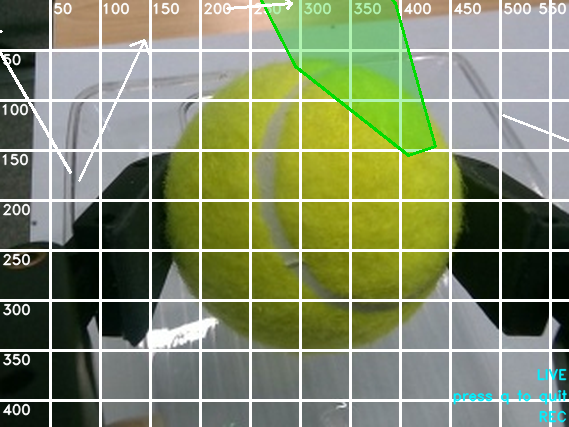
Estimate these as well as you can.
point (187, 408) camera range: 158 millimeters
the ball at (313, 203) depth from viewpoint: 73 millimeters
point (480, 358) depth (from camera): 181 millimeters
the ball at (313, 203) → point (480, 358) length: 156 millimeters
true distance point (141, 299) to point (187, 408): 98 millimeters
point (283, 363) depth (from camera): 170 millimeters
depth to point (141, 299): 82 millimeters
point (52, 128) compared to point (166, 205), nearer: point (166, 205)
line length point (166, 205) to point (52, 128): 175 millimeters
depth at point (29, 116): 1004 millimeters
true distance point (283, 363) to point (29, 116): 1119 millimeters
